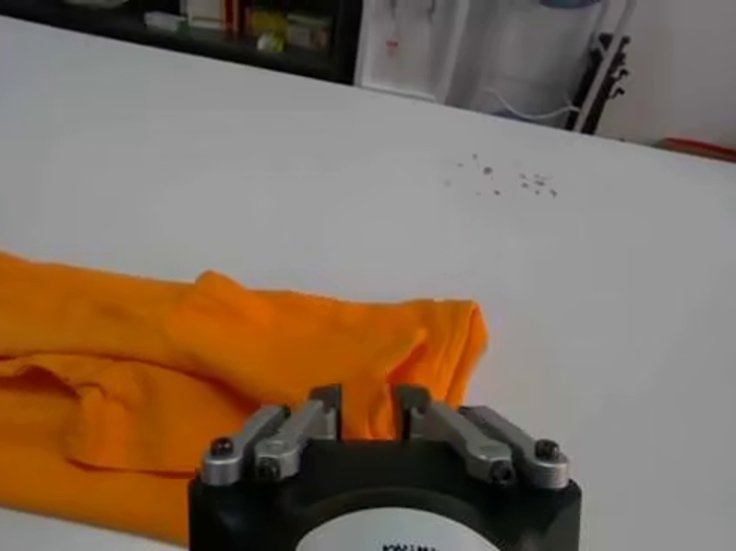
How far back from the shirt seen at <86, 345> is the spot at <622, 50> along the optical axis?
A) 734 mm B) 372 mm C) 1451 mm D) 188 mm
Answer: C
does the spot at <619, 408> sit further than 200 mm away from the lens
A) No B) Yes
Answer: B
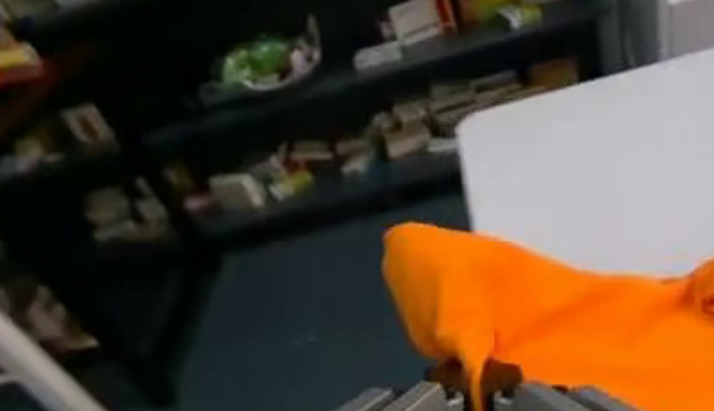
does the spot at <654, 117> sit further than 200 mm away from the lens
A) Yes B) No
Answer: A
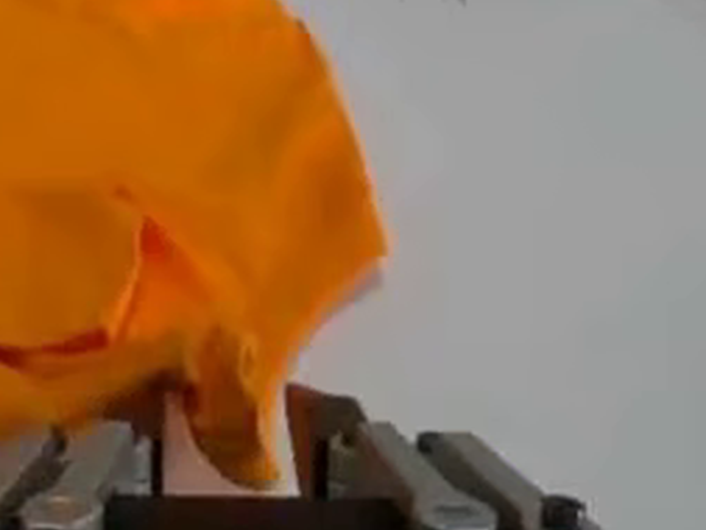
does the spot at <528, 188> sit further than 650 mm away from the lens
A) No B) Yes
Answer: A
